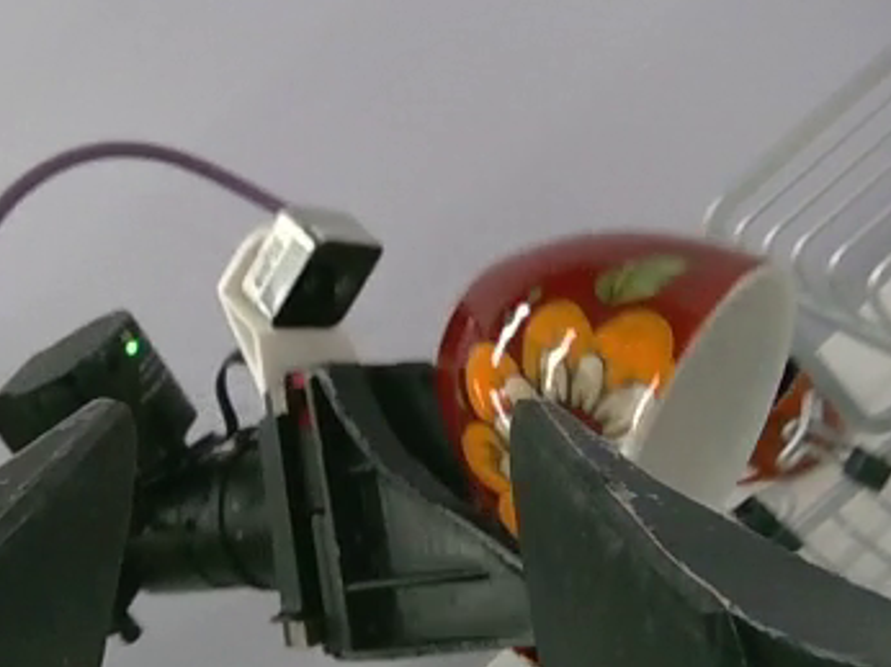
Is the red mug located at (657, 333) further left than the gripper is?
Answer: no
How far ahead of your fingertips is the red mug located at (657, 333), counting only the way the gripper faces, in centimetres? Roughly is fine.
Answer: 8 cm
